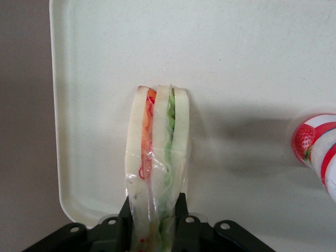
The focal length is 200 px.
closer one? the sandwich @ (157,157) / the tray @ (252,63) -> sandwich
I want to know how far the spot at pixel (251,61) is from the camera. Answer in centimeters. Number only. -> 16.9
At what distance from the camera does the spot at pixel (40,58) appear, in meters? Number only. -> 0.208
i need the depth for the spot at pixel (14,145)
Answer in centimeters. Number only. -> 24.5
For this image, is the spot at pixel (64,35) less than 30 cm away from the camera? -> Yes
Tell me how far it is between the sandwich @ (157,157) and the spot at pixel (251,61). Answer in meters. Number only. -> 0.111
